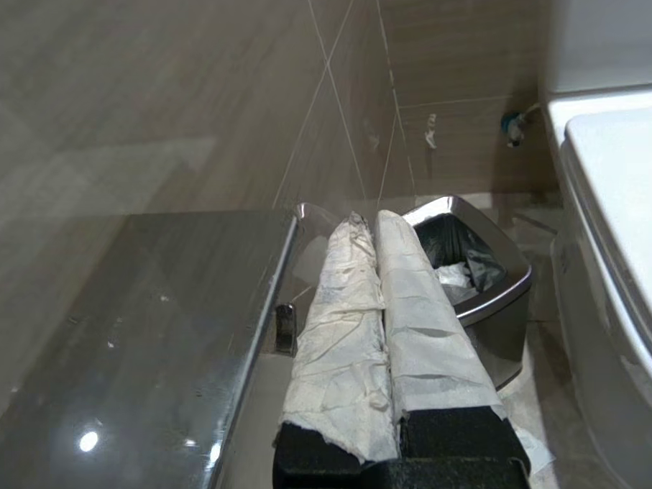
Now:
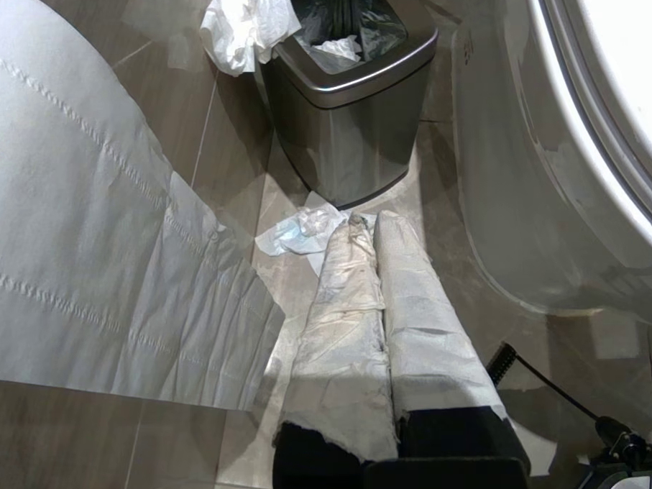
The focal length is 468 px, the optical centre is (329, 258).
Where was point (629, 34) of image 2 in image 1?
out of view
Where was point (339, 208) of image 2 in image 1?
hidden
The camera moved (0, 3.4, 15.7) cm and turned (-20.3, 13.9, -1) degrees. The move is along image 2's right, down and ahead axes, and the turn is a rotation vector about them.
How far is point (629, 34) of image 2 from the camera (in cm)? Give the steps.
In image 1: out of view, so can't triangulate
Depth ~ 31.8 cm
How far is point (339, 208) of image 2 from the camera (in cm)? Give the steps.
In image 1: hidden, so can't triangulate
Depth ~ 84.9 cm
